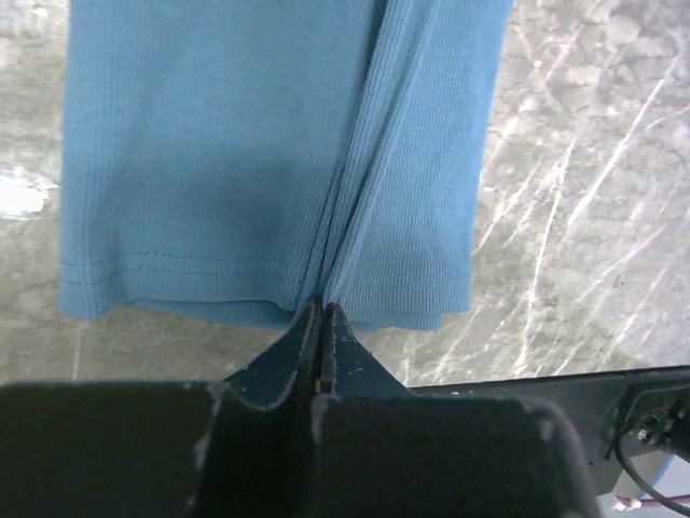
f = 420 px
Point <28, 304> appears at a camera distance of 13.6 cm.
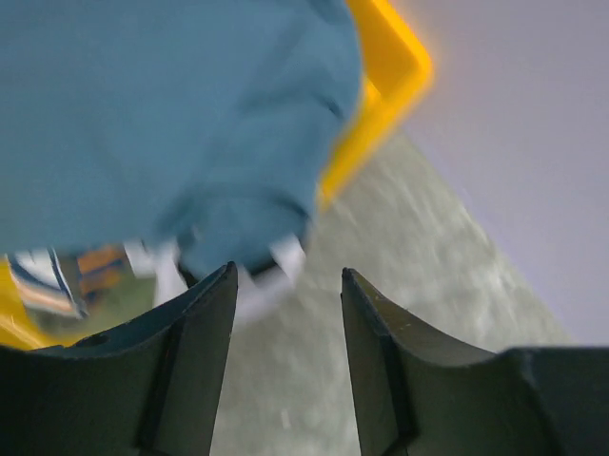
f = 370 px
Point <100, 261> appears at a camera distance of 24.0 cm.
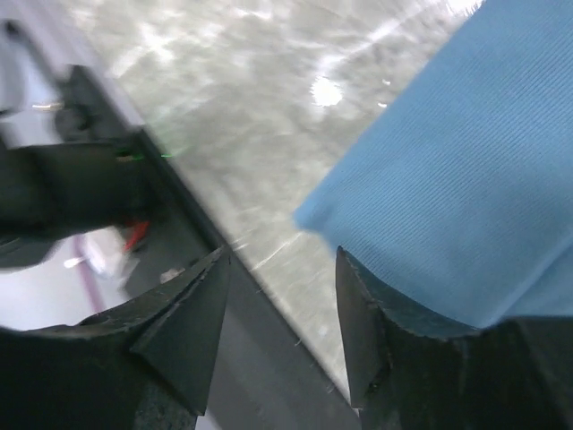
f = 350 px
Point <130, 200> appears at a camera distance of 25.0 cm.
